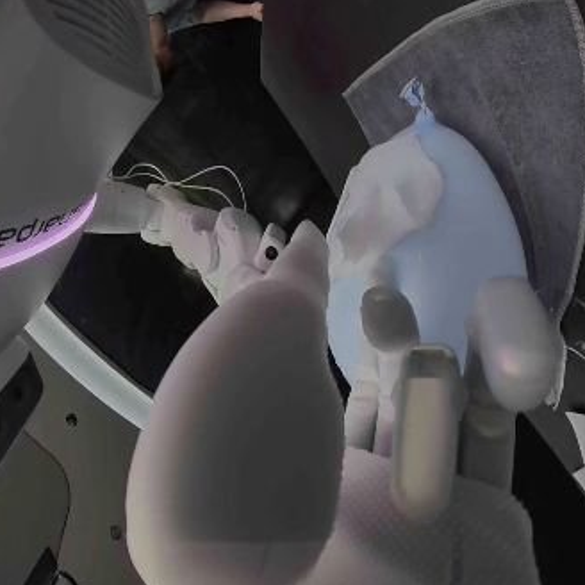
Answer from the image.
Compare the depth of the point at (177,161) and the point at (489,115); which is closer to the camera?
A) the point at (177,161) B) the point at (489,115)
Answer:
B
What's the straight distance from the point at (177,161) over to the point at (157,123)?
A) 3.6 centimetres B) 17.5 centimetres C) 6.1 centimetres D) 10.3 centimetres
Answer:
B
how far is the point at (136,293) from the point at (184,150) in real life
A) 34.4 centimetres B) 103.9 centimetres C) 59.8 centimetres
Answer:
C
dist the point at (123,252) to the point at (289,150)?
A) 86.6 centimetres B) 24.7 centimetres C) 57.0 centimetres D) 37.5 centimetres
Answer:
A
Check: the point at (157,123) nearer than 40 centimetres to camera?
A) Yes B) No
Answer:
B
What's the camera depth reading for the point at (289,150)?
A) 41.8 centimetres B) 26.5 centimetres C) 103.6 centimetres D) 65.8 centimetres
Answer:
C
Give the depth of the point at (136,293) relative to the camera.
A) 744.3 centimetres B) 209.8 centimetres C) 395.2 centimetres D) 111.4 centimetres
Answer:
D
